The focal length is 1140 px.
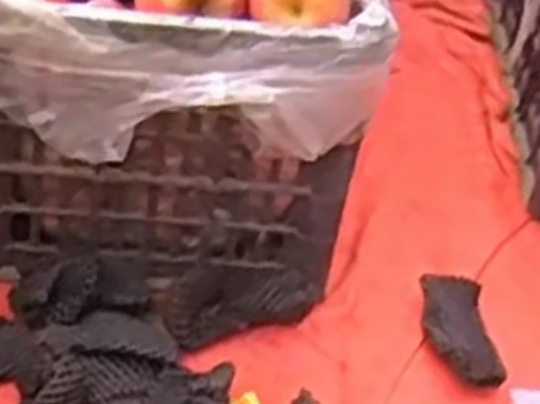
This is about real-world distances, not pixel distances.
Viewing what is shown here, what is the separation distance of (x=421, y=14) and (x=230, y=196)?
0.559 m

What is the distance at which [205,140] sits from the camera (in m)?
0.963

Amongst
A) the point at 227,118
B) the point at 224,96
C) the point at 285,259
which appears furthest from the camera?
the point at 285,259

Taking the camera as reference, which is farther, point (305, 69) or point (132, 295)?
point (132, 295)

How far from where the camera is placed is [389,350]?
3.414 ft

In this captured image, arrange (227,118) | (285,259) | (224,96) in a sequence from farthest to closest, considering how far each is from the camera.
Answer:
(285,259) > (227,118) > (224,96)

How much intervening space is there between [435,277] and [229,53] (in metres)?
0.342

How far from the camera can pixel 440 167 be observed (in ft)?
4.178

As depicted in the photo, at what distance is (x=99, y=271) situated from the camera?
38.82 inches

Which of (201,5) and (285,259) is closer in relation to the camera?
(201,5)

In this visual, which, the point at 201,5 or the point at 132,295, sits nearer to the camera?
the point at 201,5

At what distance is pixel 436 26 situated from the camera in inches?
57.51

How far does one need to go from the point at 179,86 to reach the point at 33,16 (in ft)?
0.401

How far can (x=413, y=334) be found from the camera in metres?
1.051

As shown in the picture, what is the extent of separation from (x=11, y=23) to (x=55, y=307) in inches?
10.32

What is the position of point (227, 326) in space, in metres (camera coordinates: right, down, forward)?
(-0.037, 0.107, 0.995)

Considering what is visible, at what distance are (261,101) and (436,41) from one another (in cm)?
62.3

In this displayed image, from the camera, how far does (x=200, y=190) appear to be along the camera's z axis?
0.990 m

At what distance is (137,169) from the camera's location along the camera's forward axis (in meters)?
0.976

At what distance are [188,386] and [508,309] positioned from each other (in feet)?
1.052

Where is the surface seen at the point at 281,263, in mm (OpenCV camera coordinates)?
(11, 57, 1073)

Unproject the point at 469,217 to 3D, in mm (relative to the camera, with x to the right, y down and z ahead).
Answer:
(205, 15, 1207)

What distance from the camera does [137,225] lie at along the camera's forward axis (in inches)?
40.38
